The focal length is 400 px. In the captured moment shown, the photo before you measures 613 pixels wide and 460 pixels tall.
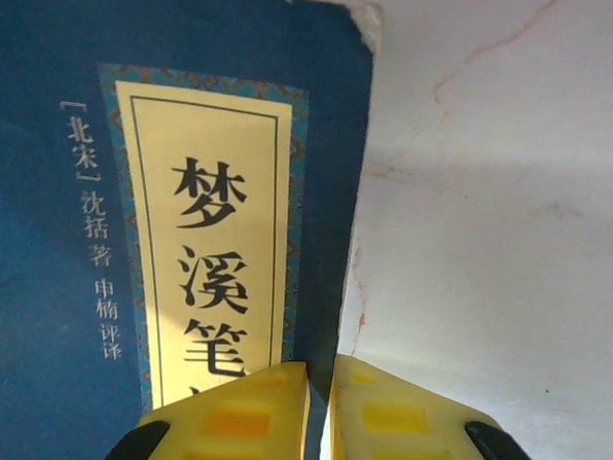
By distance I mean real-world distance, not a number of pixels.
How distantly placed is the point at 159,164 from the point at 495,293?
6.7cm

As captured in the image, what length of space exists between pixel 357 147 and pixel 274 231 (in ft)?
0.07

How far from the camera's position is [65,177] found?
0.07 metres

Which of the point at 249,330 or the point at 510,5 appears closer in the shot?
the point at 510,5

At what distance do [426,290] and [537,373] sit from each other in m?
0.03

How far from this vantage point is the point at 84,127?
6.9 centimetres

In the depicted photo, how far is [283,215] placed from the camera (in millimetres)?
71

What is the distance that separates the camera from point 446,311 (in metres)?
0.08

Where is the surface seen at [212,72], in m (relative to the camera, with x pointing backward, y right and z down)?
(-0.062, -0.014, -0.024)

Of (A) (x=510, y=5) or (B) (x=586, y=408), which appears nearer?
(A) (x=510, y=5)

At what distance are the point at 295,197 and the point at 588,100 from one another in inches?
1.94

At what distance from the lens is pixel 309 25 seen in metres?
0.06

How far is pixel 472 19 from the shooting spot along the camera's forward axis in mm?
62

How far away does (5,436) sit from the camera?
108mm

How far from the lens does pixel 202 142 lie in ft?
0.22

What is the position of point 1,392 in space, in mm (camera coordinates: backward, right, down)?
(-100, -76, 40)

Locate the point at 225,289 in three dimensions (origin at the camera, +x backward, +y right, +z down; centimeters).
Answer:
(-7.9, -1.6, 1.2)

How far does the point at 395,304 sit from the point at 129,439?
0.176ft

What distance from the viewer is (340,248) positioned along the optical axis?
7.3cm

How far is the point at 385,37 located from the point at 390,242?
0.04m
